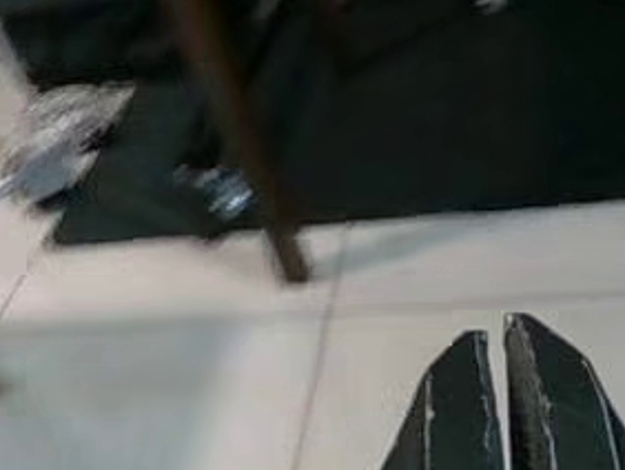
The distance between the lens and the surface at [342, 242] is 127 centimetres.
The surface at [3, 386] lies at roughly 122 centimetres from the camera.
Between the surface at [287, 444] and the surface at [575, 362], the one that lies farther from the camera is the surface at [287, 444].
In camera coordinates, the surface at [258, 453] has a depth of 103 centimetres.
